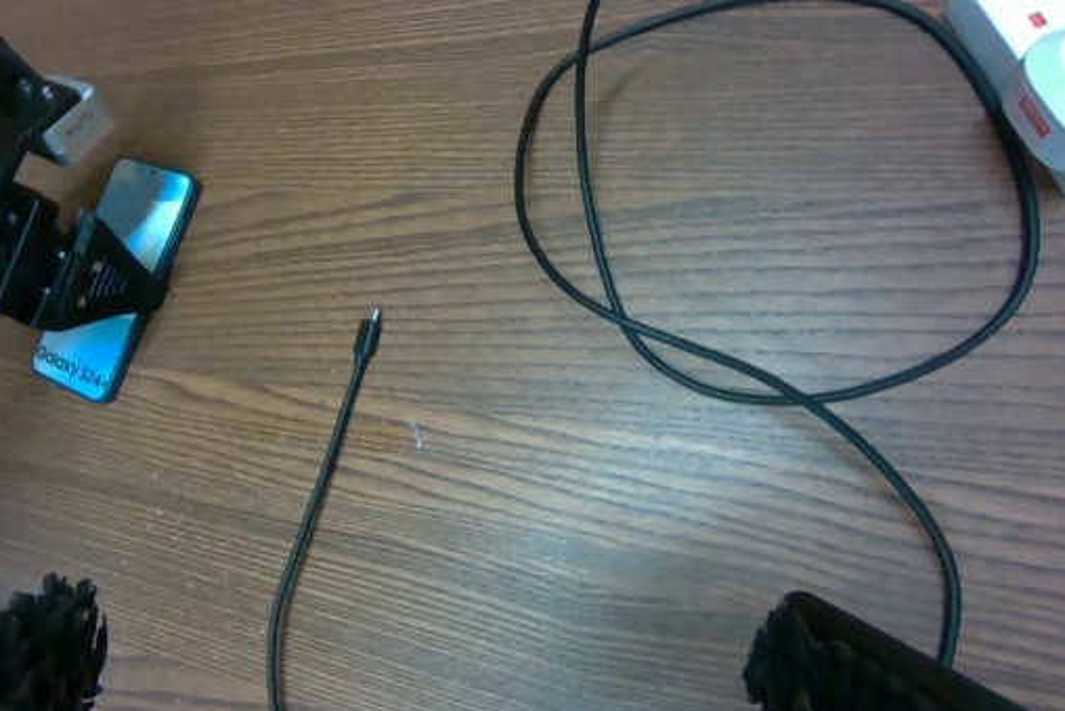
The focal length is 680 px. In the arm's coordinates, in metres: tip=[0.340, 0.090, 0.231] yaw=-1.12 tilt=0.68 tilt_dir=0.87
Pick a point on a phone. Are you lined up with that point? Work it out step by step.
Phone: at (147, 202)
Spot straight below the gripper: (606, 540)
Offset right in the image ~ -0.284 m
Offset up in the image ~ 0.208 m
Image right, in the arm's axes = (cos(yaw), sin(yaw)) = (cos(-1.12), sin(-1.12)) = (0.436, -0.900)
Image up, in the arm's axes = (-sin(yaw), cos(yaw)) = (0.900, 0.436)
Move = offset right * image right + offset up * image up = -0.284 * (0.436, -0.900) + 0.208 * (0.900, 0.436) = (0.063, 0.346) m
New position = tip + move = (0.340, 0.090) + (0.063, 0.346) = (0.403, 0.436) m
Length of the move = sqrt(0.063**2 + 0.346**2) = 0.352 m
Lined up (within 0.02 m)? 0.352 >= 0.02, so no
